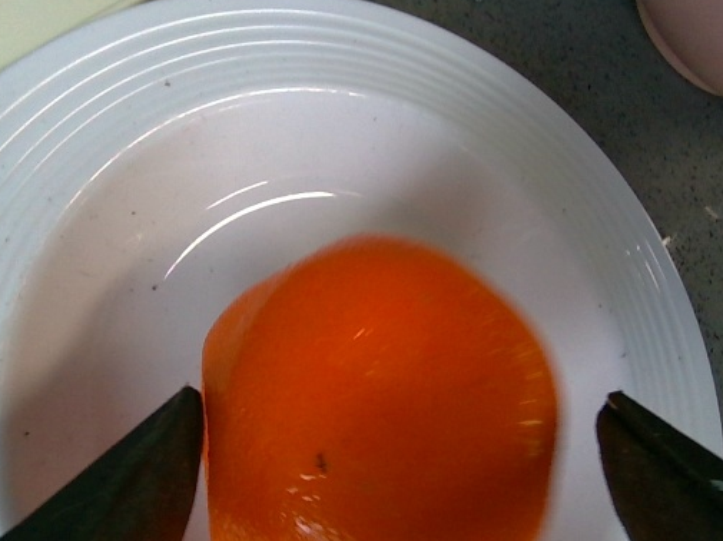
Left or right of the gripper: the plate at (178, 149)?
Left for the plate at (178, 149).
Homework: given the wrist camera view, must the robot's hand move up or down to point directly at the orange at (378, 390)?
The answer is up.
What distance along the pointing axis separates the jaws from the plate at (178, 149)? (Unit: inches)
Approx. 2.4 inches.
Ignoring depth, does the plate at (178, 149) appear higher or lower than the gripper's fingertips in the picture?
The plate at (178, 149) is higher in the picture.
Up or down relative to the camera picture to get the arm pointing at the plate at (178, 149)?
Nudge it up.
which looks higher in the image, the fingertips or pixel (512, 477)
In the image, the fingertips appear higher than pixel (512, 477).
